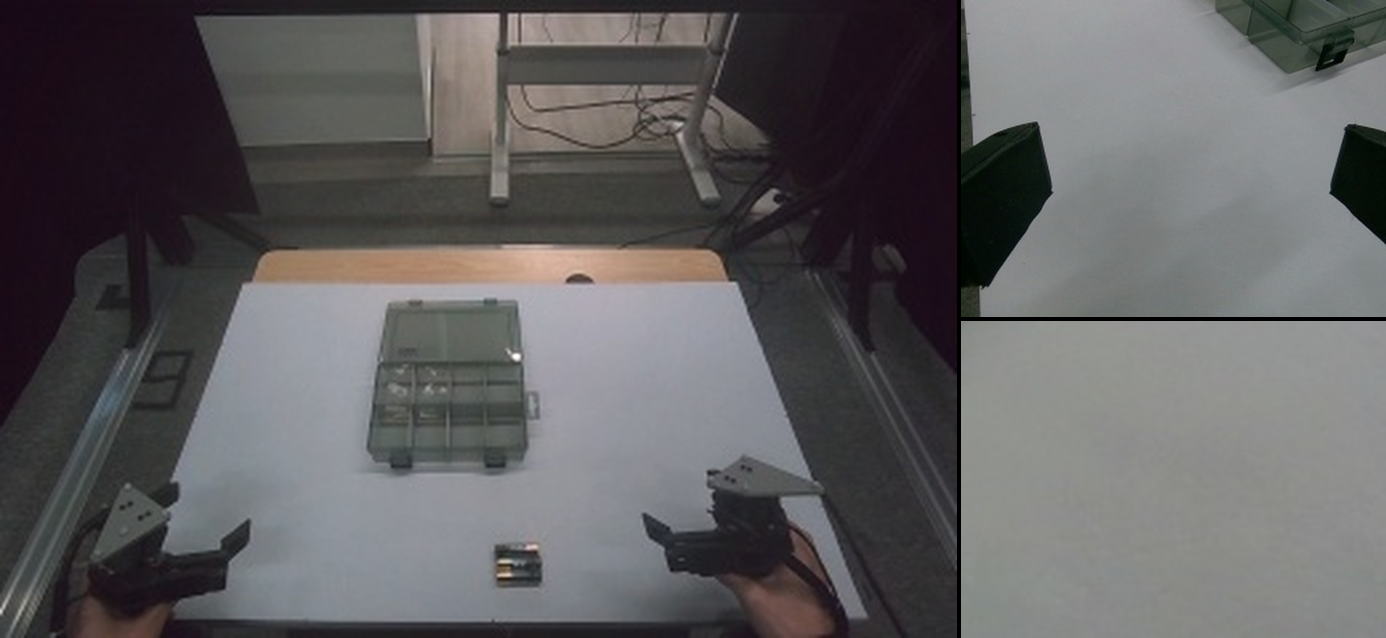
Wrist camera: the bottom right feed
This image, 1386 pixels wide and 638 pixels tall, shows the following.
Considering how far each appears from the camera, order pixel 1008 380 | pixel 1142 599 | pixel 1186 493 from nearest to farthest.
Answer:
pixel 1142 599, pixel 1186 493, pixel 1008 380

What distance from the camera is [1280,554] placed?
0.190m

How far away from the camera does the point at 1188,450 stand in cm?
21.3

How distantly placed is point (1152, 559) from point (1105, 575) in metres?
0.014

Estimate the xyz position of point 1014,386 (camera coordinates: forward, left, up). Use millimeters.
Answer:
(230, 55, 32)

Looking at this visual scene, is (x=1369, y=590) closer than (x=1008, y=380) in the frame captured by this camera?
Yes

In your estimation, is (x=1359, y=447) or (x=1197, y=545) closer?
(x=1197, y=545)

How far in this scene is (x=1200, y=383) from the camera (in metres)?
0.231

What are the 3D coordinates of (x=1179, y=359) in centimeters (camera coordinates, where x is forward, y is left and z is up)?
(23.8, -0.2, 4.2)

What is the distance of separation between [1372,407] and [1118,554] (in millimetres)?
99

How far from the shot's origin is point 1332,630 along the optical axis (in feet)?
0.574

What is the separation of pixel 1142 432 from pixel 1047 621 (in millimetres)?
72

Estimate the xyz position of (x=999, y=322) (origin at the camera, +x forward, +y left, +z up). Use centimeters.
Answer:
(25.0, 6.5, 5.8)

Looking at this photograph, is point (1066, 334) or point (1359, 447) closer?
point (1359, 447)

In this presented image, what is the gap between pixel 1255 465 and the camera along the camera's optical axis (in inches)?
8.24

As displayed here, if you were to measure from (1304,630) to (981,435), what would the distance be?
0.119 metres

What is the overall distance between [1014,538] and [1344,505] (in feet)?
0.321

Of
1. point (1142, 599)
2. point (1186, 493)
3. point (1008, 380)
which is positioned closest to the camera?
point (1142, 599)

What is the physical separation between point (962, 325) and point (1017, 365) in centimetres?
3.1

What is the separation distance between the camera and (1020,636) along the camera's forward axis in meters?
0.173

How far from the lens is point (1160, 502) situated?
0.200 meters

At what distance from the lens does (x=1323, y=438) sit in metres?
0.216

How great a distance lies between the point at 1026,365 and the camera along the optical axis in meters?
0.236
